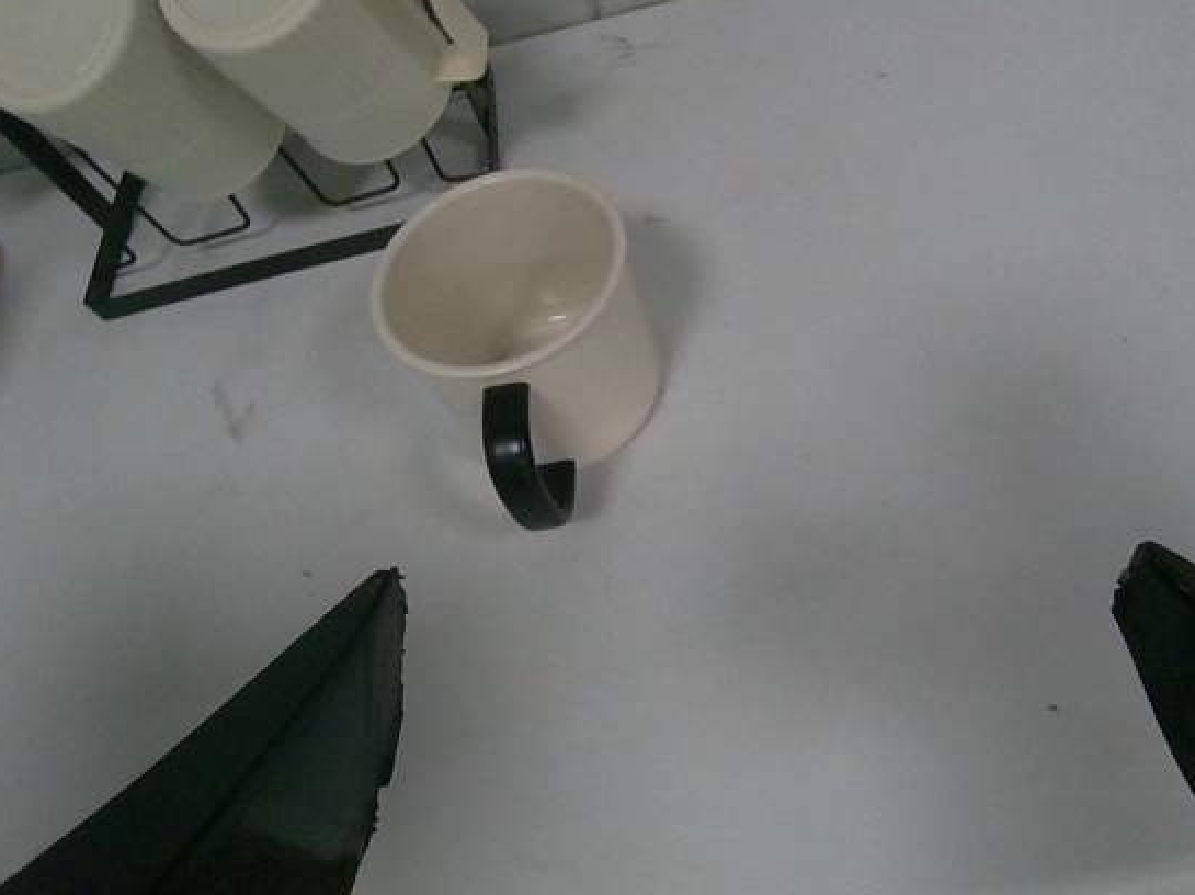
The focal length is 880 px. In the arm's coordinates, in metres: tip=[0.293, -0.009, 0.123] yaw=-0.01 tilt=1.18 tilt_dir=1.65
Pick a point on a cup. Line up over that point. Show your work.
Cup: at (525, 312)
Where the gripper would land: (815, 859)
Error right in the image: about -0.110 m
Error up in the image: about 0.220 m
Image right, in the arm's axes = (cos(yaw), sin(yaw)) = (cos(-0.01), sin(-0.01)) = (1.000, -0.010)
Image up, in the arm's axes = (-sin(yaw), cos(yaw)) = (0.010, 1.000)
Move = error right * image right + error up * image up = -0.110 * (1.000, -0.010) + 0.220 * (0.010, 1.000) = (-0.108, 0.221) m
New position = tip + move = (0.293, -0.009) + (-0.108, 0.221) = (0.185, 0.212) m
Length of the move = sqrt((-0.108)^2 + 0.221^2) = 0.246 m
Already lined up (within 0.02 m)? 0.246 >= 0.02, so no
